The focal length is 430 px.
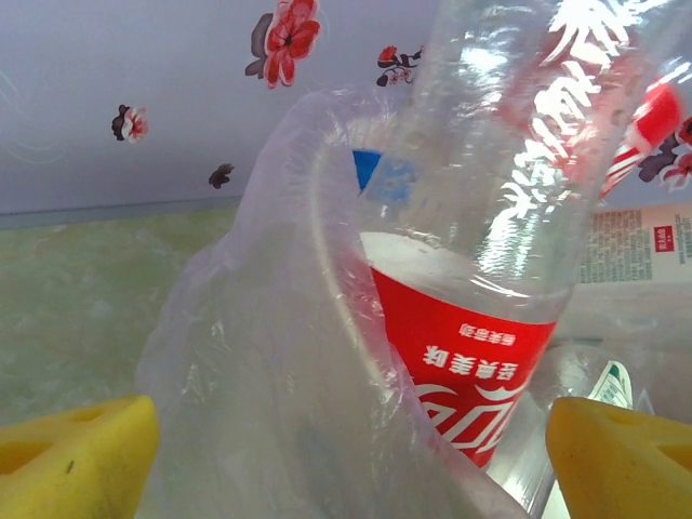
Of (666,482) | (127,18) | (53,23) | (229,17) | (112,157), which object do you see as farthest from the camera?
(112,157)

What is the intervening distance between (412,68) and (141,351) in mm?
551

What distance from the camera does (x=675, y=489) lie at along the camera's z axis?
0.205 ft

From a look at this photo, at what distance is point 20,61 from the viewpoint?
0.354m

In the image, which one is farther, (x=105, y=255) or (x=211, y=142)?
(x=211, y=142)

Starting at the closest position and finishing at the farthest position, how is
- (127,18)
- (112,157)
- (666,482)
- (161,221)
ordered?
(666,482), (127,18), (112,157), (161,221)

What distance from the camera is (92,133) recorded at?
1.422 ft

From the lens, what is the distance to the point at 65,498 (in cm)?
6.2

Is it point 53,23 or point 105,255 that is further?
point 105,255

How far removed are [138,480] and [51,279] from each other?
1.272 ft

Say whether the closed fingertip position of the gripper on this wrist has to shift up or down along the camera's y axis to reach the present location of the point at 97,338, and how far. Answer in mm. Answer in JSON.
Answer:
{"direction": "down", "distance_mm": 41}

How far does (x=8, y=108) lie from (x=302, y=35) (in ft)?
1.009

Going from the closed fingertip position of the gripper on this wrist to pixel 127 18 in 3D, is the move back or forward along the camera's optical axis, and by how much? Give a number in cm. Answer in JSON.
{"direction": "forward", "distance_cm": 28.4}

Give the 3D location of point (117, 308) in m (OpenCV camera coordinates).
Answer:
(-0.218, 0.047, 0.402)

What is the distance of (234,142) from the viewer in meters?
0.553

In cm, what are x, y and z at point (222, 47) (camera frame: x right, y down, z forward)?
(-13.2, -22.6, 45.0)

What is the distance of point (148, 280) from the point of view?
43.9cm

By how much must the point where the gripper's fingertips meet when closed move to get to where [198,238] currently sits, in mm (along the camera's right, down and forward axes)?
(-179, -55, 417)

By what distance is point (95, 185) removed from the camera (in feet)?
1.565

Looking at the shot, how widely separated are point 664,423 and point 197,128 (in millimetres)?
523

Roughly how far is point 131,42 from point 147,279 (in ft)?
0.751

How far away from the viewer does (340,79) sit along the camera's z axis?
0.586 metres

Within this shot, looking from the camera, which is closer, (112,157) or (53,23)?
(53,23)

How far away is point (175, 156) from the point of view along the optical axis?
515mm

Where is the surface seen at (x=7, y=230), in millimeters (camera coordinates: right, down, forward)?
(-329, -27, 408)

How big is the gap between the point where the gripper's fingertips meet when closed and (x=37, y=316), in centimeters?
38.0

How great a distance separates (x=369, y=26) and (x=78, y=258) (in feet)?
1.453
